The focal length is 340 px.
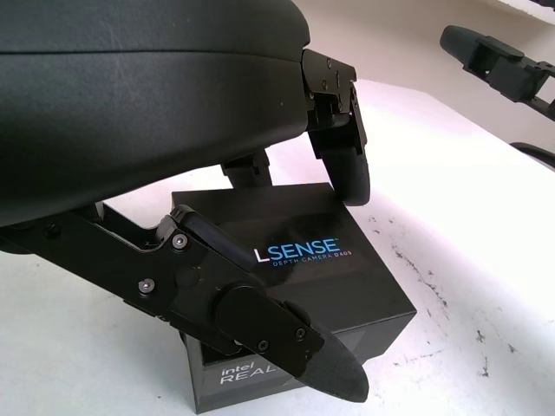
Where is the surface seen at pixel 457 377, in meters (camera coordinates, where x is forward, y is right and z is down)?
(0.180, 0.096, 0.093)

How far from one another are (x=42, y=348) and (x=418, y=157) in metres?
0.39

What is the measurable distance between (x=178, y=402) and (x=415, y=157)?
0.36 m

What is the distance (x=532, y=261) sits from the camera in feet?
1.00

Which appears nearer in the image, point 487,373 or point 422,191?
point 487,373

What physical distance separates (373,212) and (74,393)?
230mm

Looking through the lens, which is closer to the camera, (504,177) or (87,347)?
(87,347)

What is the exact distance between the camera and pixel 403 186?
336mm

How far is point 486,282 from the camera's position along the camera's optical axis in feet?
0.84

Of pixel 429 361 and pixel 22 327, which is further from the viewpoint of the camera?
pixel 429 361

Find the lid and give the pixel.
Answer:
(299,247)

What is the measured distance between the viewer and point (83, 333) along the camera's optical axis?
0.14 m

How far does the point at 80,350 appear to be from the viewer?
13.3 centimetres

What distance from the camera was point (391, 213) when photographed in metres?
0.29

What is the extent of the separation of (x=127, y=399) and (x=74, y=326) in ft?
0.12

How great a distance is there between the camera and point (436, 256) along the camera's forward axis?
262 mm

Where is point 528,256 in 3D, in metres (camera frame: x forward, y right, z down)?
(0.310, 0.231, 0.047)

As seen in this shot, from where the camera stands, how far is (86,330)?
13.9 cm
